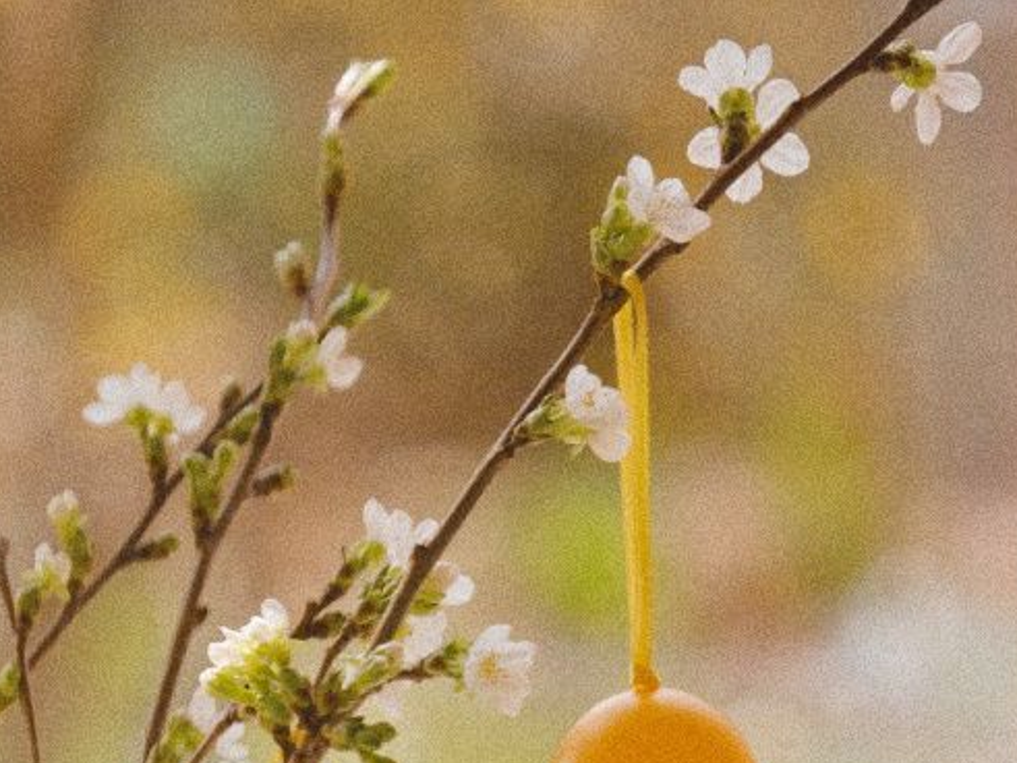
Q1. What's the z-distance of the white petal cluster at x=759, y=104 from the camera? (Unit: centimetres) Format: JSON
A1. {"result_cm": 60.1}

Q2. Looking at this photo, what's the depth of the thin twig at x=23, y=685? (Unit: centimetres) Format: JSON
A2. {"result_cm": 64.4}

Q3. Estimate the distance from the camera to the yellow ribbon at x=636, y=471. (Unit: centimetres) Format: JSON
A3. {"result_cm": 63.0}

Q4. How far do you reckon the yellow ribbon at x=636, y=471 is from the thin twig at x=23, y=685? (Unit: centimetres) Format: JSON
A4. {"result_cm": 12.9}

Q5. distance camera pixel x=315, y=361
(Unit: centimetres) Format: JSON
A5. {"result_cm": 62.7}

